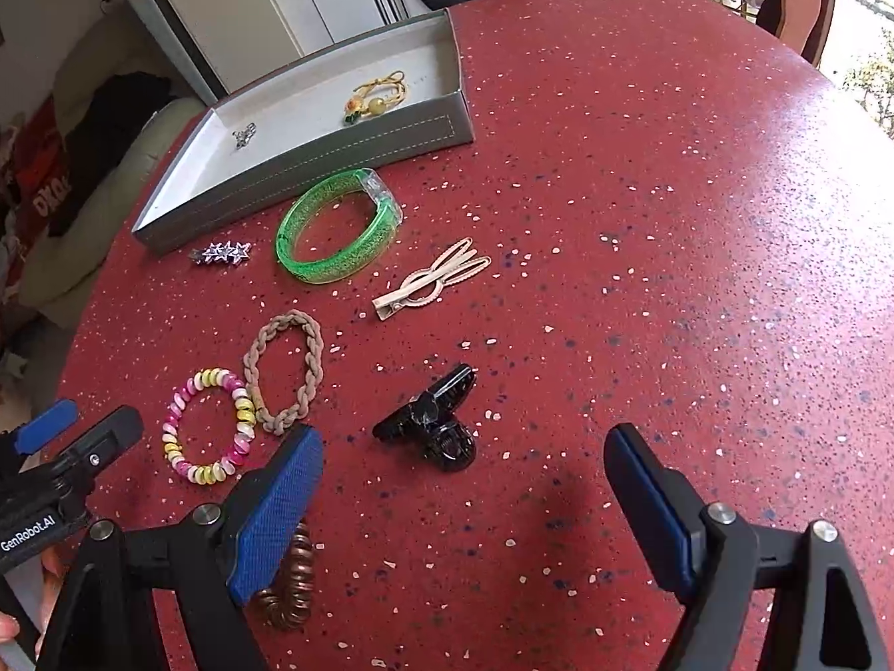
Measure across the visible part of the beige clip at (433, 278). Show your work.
Physical span ≈ 5.3 cm
Opposite edges: (377, 313), (476, 252)
Span in pixels = √((476 - 377)² + (313 - 252)²) = 116 px
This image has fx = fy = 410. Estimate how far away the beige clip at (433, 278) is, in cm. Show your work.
Distance from the camera = focal length · physical span / span in pixels = 410 · 5.3 / 116 = 18.7 cm
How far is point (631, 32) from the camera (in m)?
0.274
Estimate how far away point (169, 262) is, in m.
0.273
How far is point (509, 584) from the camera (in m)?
0.114
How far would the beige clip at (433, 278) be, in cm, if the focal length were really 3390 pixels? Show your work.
Distance from the camera = focal length · physical span / span in pixels = 3390 · 5.3 / 116 = 154.9 cm
